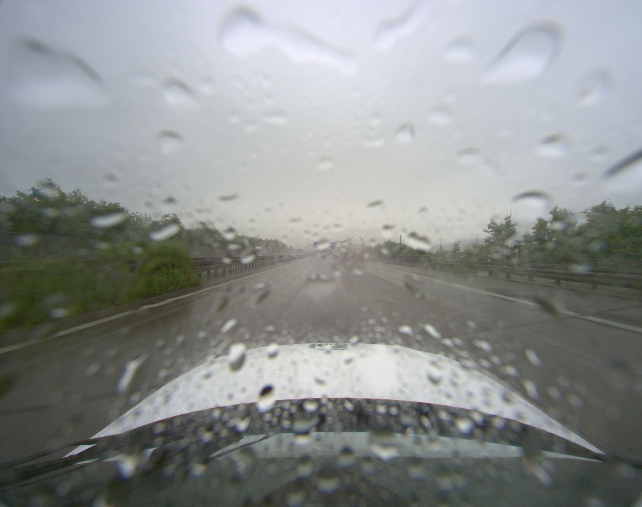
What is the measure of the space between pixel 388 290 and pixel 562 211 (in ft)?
65.7

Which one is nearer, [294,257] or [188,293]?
[188,293]

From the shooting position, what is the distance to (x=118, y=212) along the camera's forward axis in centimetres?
3289

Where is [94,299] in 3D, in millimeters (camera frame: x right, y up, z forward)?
(-6394, -1311, 6656)

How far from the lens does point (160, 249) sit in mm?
10968

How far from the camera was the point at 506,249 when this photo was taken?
22.5 m

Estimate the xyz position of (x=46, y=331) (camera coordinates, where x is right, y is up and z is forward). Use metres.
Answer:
(-6.16, -1.73, 5.31)

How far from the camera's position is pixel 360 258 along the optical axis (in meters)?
31.6

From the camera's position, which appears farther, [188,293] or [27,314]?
[188,293]

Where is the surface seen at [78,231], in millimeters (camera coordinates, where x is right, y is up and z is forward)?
(-27925, 2312, 27202)

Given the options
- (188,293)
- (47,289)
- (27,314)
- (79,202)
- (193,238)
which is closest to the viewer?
(27,314)

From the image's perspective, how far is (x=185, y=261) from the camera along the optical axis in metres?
12.1

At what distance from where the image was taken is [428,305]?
22.6 feet

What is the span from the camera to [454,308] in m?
6.36

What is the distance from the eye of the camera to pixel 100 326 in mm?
6967

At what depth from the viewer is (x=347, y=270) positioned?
31.6 m

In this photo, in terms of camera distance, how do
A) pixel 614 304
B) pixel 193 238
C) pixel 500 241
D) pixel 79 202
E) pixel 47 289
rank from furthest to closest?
1. pixel 193 238
2. pixel 79 202
3. pixel 500 241
4. pixel 614 304
5. pixel 47 289

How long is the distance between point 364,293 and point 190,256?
22.8 metres

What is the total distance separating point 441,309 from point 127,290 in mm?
9576

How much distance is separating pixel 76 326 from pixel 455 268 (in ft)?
65.1

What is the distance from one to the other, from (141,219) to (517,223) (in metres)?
49.8

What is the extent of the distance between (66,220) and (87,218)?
93.5 inches

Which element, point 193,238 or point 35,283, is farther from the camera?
point 193,238
